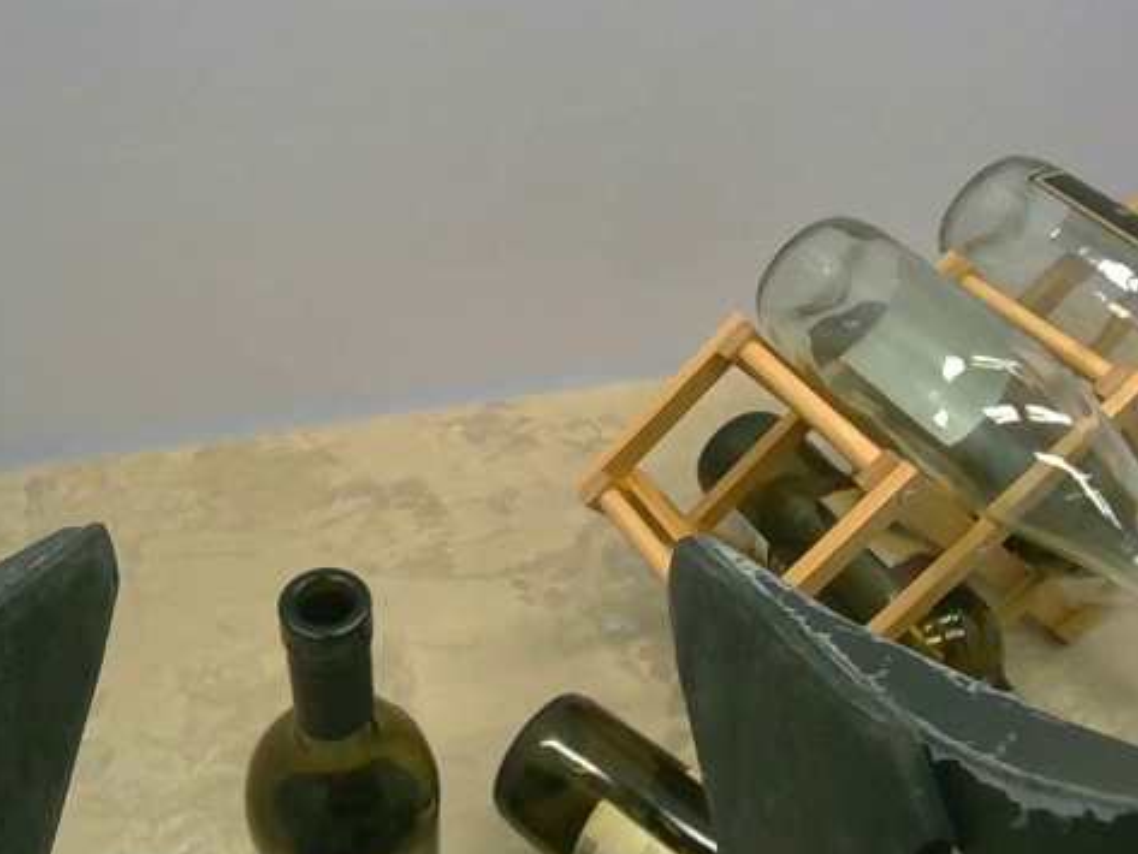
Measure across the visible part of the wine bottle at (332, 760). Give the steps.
Real span: about 6.7 cm
Opposite edges: (251, 760), (434, 760)
Span in pixels = 434 - 251 = 183 px
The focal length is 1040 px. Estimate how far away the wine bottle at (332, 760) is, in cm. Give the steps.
Depth = focal length * real span / span in pixels = 1040 * 6.7 / 183 = 38.1 cm
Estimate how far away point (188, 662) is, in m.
0.655
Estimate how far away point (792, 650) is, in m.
0.098
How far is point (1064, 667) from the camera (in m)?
0.654
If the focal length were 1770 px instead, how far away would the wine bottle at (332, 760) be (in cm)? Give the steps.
Depth = focal length * real span / span in pixels = 1770 * 6.7 / 183 = 64.8 cm
